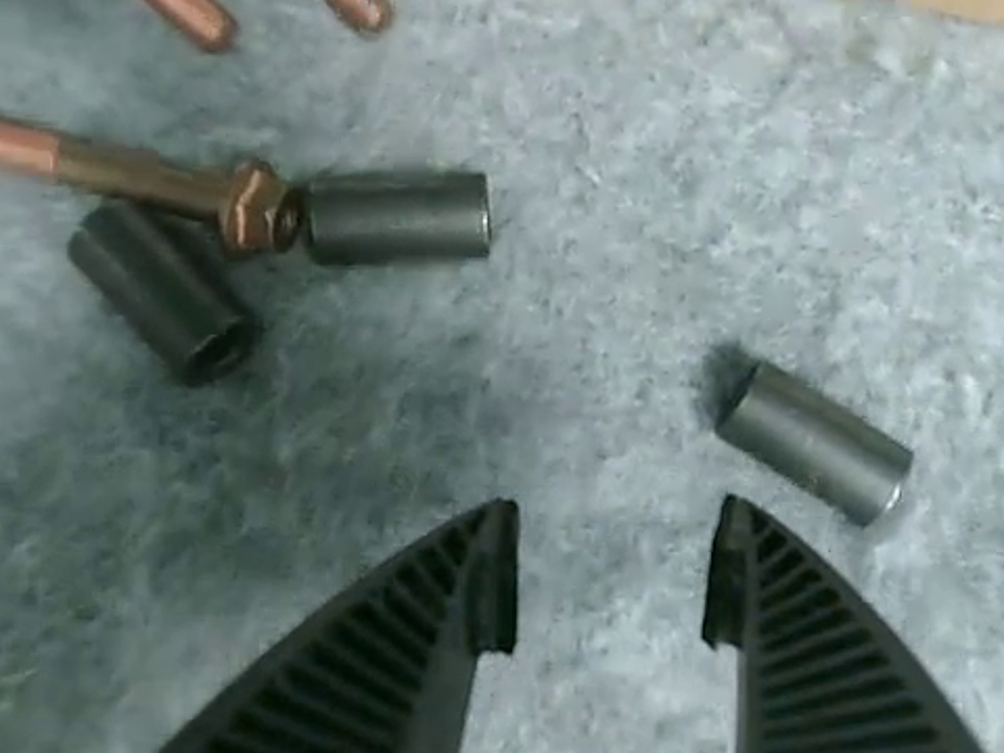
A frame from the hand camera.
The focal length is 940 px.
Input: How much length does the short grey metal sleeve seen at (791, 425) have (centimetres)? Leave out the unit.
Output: 3.5
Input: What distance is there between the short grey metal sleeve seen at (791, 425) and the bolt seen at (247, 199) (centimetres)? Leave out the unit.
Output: 11.2
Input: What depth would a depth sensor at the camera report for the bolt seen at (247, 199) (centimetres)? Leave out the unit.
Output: 18.0
